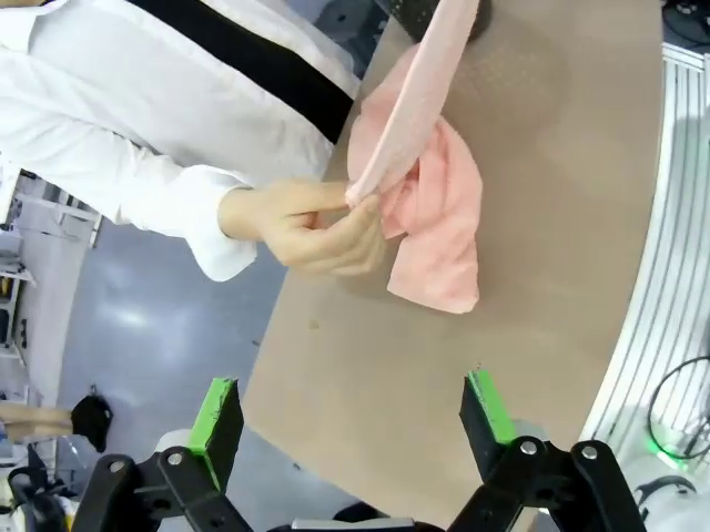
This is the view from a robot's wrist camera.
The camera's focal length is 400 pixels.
- point (x=111, y=174) depth: 46.7cm
- viewer distance to point (x=387, y=474): 63.0cm
- camera range to point (x=39, y=388): 288.6cm
- depth reading for point (x=541, y=167): 60.3cm
- point (x=666, y=143) vs point (x=244, y=491) closest: point (x=666, y=143)
- lens-to-point (x=407, y=462) distance: 62.0cm
